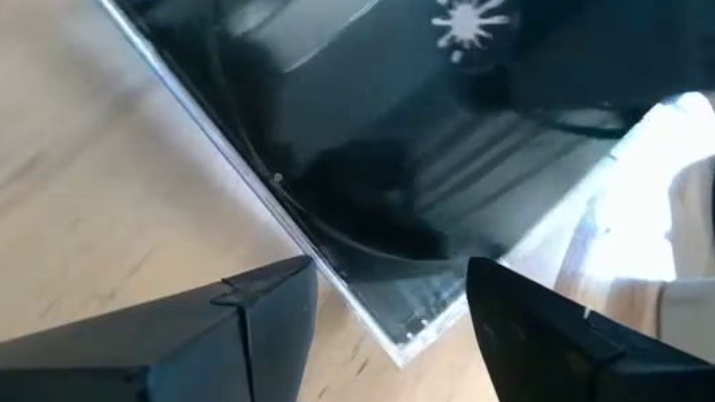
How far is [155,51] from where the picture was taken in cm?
11.5

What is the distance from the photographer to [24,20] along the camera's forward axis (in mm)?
101

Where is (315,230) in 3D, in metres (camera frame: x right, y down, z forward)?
(-0.013, 0.009, 0.134)

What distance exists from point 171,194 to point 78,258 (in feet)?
0.087

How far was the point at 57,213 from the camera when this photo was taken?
0.100 meters

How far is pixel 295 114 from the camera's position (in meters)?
0.125

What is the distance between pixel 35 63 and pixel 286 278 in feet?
0.262

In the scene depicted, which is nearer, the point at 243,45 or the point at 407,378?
the point at 243,45

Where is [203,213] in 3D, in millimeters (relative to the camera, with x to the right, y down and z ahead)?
(-43, 3, 120)

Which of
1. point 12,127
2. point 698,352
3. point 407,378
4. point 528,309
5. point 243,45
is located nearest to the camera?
point 528,309

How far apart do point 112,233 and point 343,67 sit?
75 mm

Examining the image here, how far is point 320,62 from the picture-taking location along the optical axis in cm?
12.3

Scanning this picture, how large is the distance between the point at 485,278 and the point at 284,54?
0.080m

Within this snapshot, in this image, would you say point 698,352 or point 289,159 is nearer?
point 289,159

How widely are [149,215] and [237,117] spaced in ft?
0.116

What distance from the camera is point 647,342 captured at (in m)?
0.063

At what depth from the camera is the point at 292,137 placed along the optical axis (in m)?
0.126

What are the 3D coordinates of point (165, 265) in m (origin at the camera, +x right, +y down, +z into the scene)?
(-0.050, 0.017, 0.112)

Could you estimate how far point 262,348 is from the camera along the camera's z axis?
0.214 feet

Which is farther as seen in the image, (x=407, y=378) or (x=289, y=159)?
(x=407, y=378)

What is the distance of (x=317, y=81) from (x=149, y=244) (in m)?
0.063

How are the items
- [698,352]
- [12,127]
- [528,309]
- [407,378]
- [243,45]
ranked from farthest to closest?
1. [698,352]
2. [407,378]
3. [243,45]
4. [12,127]
5. [528,309]

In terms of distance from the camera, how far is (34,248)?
0.317 ft
